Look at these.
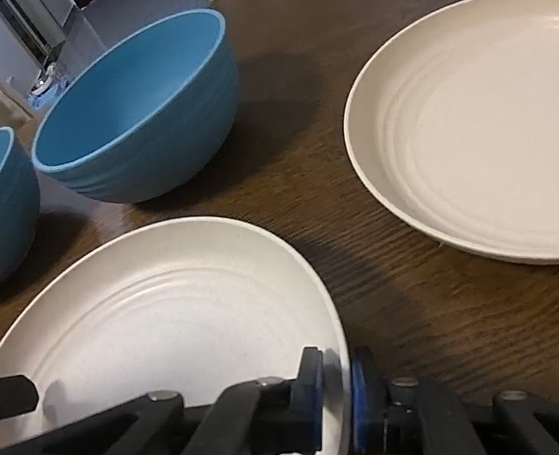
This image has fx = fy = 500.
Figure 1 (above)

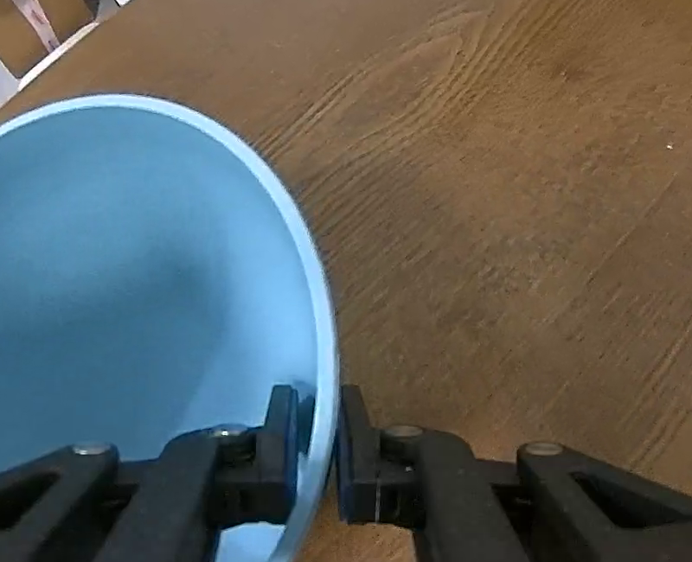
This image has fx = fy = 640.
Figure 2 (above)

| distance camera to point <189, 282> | 18 cm |
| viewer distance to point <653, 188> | 27 cm |
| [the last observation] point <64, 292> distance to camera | 18 cm |
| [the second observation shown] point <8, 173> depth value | 15 cm |
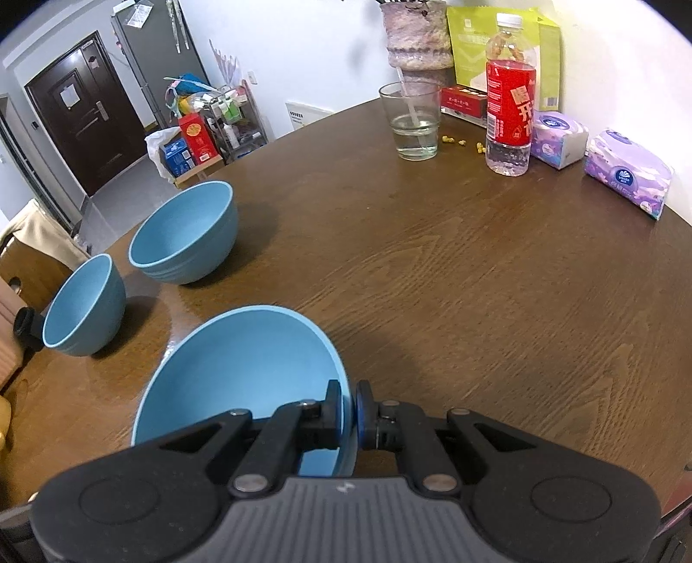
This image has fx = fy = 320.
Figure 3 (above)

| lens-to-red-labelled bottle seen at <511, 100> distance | 28 cm |
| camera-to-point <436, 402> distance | 23 cm |
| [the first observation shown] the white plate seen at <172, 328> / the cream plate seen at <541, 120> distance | 20 cm |
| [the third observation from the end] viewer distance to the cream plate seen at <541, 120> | 22 cm |
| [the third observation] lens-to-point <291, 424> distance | 8 cm |
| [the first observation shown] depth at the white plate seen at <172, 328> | 20 cm |
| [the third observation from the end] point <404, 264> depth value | 21 cm |
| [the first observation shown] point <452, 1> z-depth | 33 cm |
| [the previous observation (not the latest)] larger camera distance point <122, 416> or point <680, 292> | Point <680, 292> |
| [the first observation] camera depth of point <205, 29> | 31 cm |
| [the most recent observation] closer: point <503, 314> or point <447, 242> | Point <503, 314> |
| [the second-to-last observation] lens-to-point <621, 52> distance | 30 cm |
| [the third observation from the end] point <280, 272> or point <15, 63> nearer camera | Point <280, 272> |
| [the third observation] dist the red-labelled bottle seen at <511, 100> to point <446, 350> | 30 cm |
